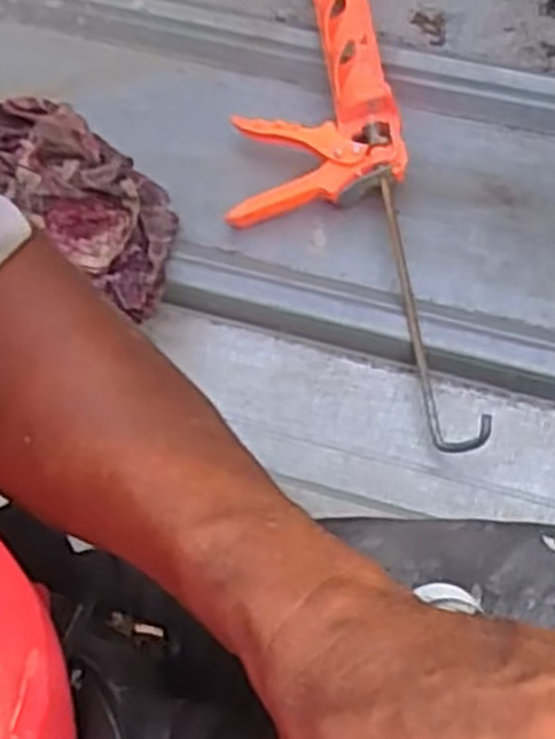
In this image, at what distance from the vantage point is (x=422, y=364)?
730 mm

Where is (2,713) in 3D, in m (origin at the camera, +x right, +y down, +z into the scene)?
(-0.087, 0.112, 0.308)

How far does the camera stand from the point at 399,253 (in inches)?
30.69

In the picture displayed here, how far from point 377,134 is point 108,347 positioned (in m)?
0.502

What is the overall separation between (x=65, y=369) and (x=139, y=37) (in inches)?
26.17

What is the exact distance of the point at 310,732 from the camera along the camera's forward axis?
25.2 cm

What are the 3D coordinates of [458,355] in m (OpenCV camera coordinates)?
(0.146, -0.011, 0.722)

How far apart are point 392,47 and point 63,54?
33.3 centimetres

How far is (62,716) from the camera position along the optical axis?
1.128 ft

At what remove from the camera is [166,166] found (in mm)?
863

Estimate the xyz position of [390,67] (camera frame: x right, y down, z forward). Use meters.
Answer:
(0.109, -0.284, 0.861)

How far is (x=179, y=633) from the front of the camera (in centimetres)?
47.3

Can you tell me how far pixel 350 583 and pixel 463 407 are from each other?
1.498 feet

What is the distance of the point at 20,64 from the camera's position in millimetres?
985

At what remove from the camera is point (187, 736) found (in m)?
0.362

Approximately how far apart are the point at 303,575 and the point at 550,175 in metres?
0.611

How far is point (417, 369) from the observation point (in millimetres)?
740

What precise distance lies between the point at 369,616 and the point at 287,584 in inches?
1.10
